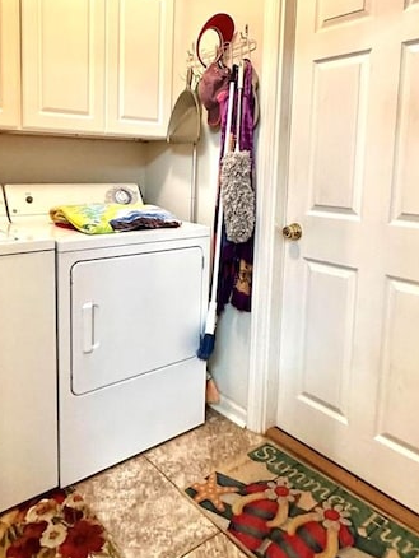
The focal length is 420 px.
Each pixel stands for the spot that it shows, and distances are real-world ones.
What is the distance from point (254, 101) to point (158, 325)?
40.7 inches

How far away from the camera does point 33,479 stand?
1.60 metres

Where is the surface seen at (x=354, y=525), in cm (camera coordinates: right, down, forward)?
(49, 81, 163)

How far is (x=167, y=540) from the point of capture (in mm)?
1510

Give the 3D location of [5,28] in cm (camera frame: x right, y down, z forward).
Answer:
(-81, -100, 146)

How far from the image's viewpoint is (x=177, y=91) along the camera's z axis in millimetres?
2039

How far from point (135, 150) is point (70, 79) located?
702mm

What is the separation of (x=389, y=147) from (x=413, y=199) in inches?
7.9

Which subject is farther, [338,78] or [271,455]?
[271,455]

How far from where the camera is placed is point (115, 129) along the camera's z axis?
1.88 meters

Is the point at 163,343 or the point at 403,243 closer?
the point at 403,243

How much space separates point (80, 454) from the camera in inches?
67.1

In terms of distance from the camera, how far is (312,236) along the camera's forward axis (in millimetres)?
1763

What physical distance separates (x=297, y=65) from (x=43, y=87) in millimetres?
1075

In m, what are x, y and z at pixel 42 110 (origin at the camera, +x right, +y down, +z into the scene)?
(-0.71, -0.73, 1.64)

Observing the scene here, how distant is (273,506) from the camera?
5.52ft

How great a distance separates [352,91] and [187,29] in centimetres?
96

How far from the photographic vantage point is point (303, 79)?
164cm

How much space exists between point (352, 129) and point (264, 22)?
587mm

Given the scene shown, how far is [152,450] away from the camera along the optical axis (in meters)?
1.94

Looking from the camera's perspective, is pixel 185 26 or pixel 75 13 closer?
pixel 75 13
